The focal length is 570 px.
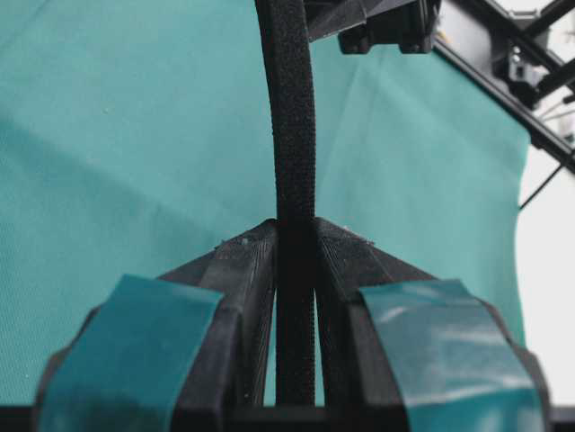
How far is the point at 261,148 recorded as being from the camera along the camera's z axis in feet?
1.557

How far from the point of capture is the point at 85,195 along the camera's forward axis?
0.368 m

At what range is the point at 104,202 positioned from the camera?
37.3cm

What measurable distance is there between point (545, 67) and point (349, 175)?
445mm

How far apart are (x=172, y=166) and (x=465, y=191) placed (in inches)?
13.29

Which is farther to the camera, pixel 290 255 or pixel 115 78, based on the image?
pixel 115 78

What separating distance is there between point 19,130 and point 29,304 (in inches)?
4.59

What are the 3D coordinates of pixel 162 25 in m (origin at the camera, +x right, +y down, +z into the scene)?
(-0.097, -0.156, 0.479)

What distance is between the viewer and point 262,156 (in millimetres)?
472

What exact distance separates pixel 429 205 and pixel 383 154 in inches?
2.69

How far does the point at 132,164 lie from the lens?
1.307 feet

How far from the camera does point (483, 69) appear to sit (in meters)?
0.721

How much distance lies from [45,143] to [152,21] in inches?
6.36

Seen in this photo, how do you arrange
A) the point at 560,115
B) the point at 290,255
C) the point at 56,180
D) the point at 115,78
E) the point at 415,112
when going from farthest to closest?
the point at 560,115 → the point at 415,112 → the point at 115,78 → the point at 56,180 → the point at 290,255

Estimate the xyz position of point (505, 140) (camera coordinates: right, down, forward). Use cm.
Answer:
(28.0, -8.8, 70.4)

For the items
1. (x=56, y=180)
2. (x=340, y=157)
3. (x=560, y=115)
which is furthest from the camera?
(x=560, y=115)

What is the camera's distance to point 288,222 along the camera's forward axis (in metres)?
0.151

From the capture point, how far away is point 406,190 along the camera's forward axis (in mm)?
556

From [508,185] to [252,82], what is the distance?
33.7cm

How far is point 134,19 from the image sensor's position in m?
0.464

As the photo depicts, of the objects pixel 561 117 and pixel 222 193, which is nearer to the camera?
pixel 222 193

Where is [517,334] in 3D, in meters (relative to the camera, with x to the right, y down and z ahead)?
(0.227, 0.116, 0.542)

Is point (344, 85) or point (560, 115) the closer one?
point (344, 85)
